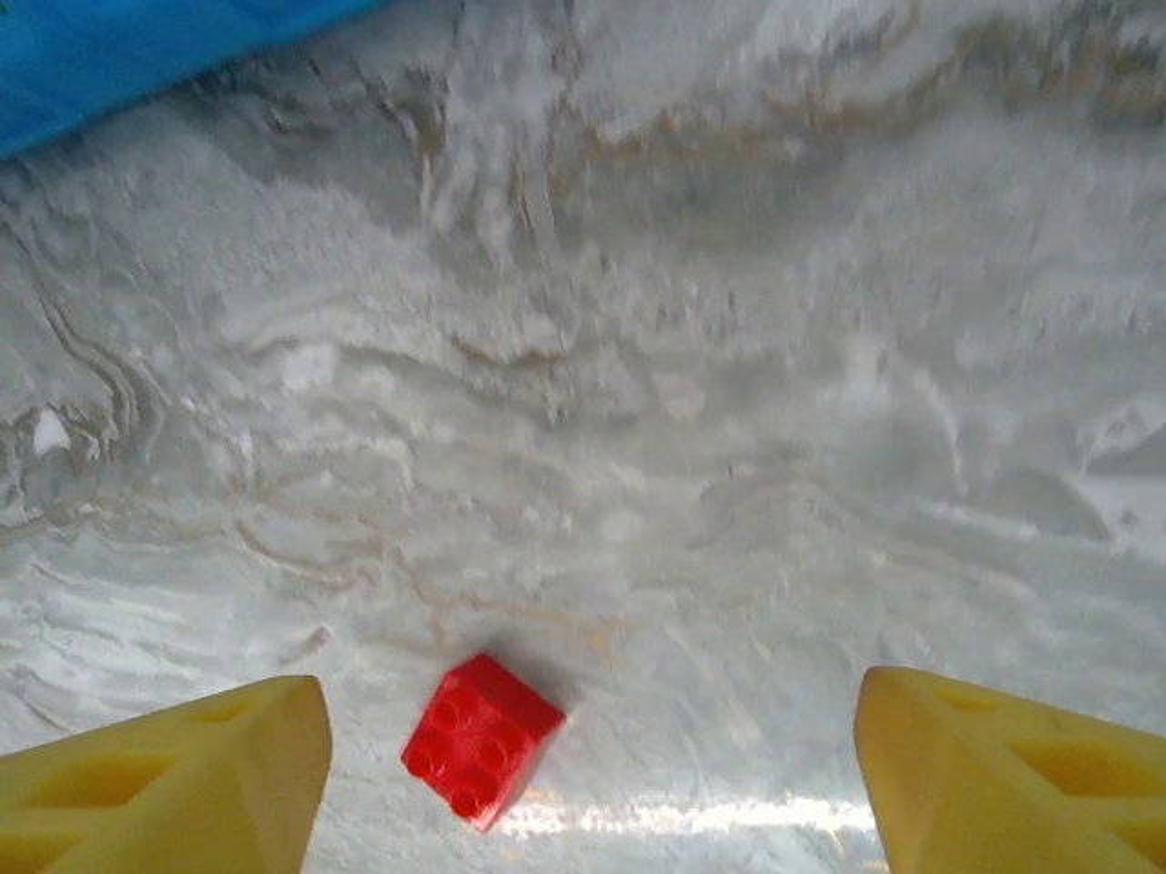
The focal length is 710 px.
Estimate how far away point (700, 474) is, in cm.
18.6
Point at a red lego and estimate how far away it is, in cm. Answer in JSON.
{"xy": [476, 747], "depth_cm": 18.4}
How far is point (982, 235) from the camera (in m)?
0.163
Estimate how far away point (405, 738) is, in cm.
21.8
